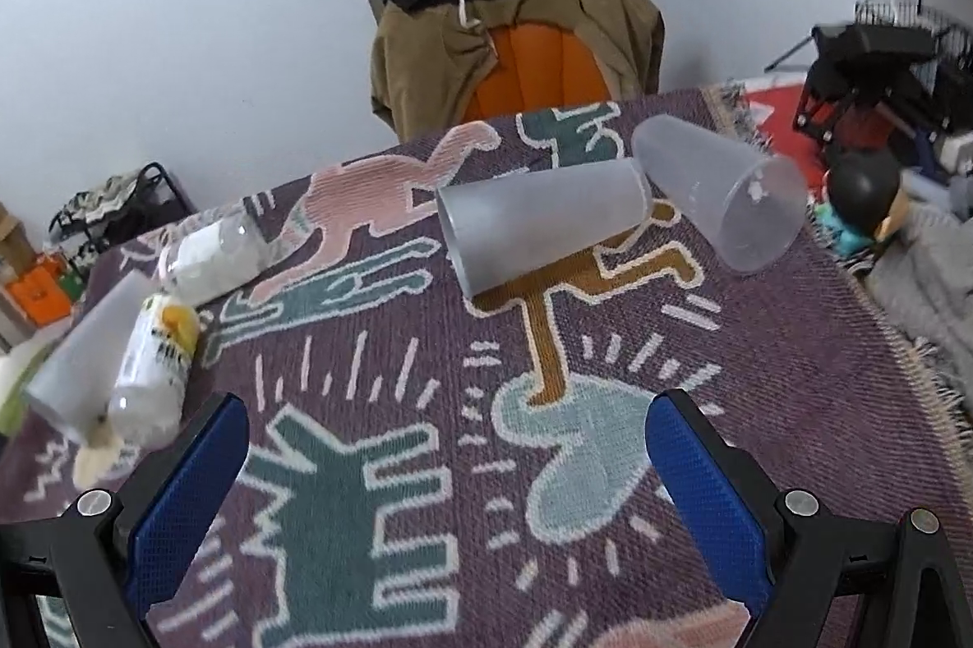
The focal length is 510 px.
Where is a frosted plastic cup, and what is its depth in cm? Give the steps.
Pixel: (509, 225)
Edges: (530, 172), (563, 257)
Size in the image = sqrt((563 - 530)^2 + (257 - 172)^2) = 91 px
Actual size: about 6.5 cm
Distance from the camera = focal length * actual size / size in the image = 510 * 6.5 / 91 = 36.4 cm
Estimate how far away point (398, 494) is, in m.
0.279
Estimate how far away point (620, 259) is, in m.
0.365
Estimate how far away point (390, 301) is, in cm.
40.8
